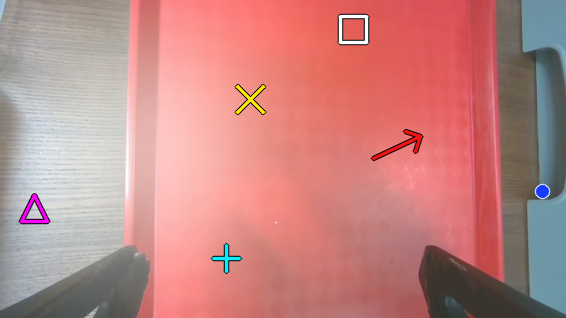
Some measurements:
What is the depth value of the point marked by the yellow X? 0.202 meters
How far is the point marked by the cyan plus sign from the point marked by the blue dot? 0.312 meters
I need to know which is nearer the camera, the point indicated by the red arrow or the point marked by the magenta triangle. the point marked by the magenta triangle
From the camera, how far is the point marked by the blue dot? 0.283 meters
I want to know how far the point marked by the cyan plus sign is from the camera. 0.192 meters
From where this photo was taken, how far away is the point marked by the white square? 0.229 meters
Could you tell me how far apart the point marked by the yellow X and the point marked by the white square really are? 0.105 meters
